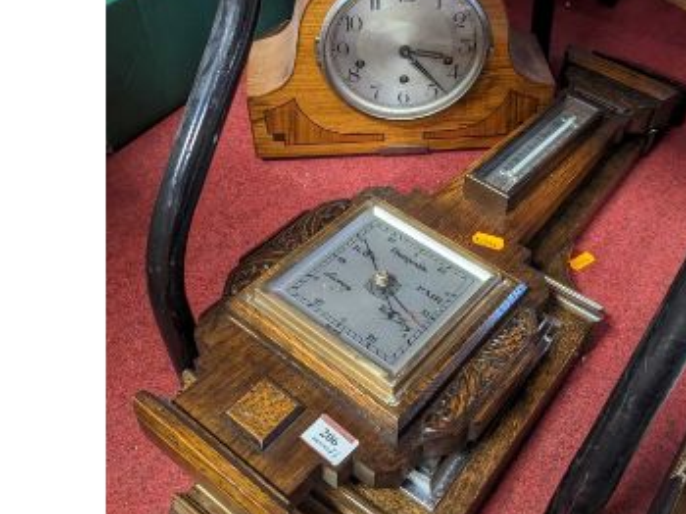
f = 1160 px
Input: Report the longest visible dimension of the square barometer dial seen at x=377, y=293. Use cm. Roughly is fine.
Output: I'd guess 20 centimetres.
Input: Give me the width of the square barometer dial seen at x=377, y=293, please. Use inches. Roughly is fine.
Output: Roughly 5 inches.
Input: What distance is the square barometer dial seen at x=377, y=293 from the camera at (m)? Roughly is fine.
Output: Roughly 0.83 metres.
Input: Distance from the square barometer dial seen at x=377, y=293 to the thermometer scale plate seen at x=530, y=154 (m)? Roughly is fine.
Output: Straight line: 0.23 metres.
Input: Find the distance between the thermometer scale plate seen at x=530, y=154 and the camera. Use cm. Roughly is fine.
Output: Depth: 98 centimetres.
